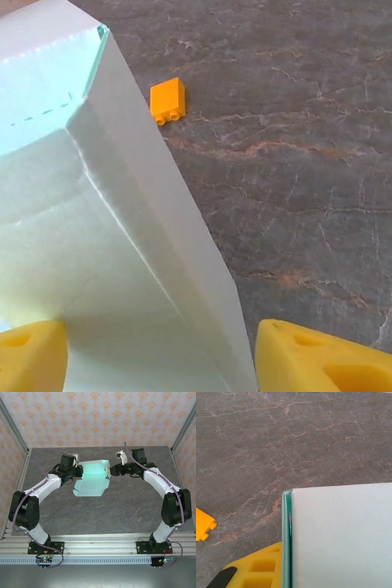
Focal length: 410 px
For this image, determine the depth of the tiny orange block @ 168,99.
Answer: 38.8 cm
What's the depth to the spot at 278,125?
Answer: 34.2 cm
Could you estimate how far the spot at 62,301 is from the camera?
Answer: 8.6 cm
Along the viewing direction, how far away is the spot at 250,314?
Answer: 28.6 cm
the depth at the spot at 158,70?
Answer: 43.8 cm
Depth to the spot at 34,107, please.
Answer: 9.2 cm
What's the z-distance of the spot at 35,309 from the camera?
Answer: 8.7 cm
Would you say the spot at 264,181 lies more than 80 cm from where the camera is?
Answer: no
